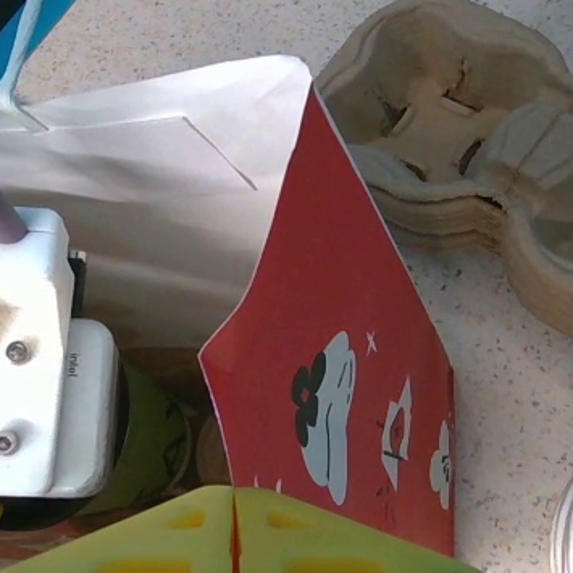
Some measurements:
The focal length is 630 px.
L/R of the paper bag at x=184, y=171 w.r.t. gripper = left
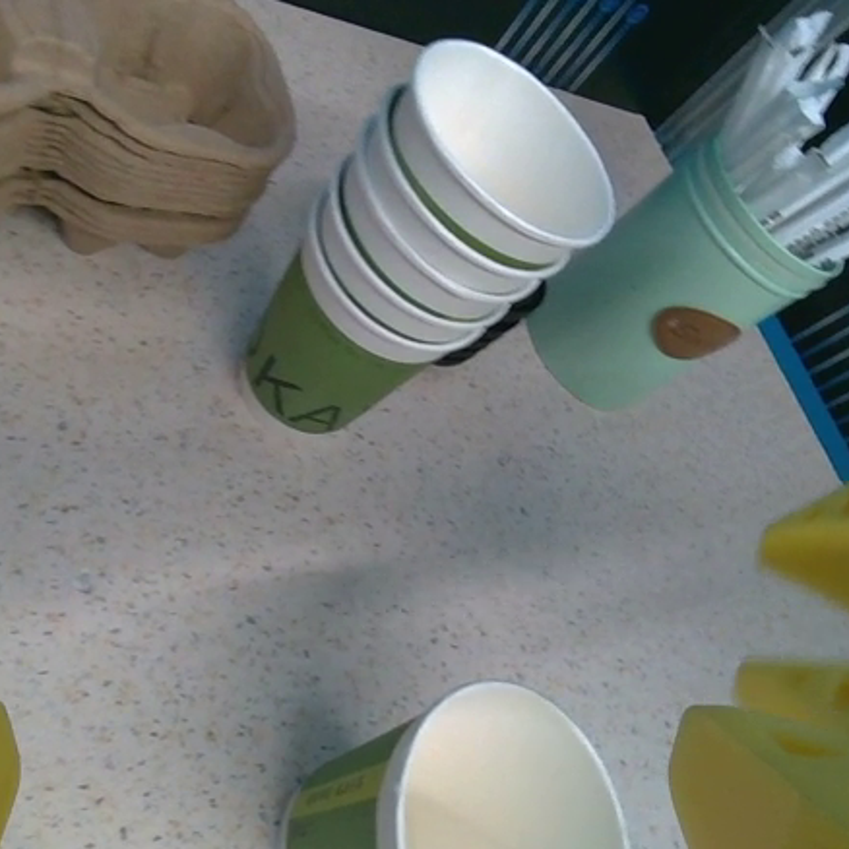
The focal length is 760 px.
L/R of the cup at x=475, y=818 w.r.t. gripper = right
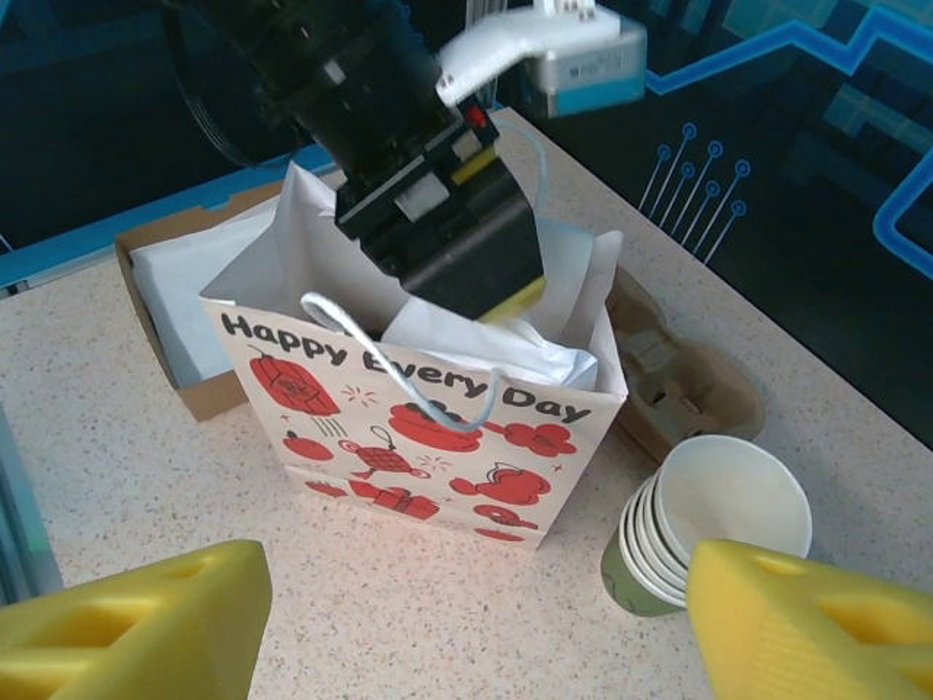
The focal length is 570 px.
L/R of the paper bag at x=347, y=433 w.r.t. gripper = left
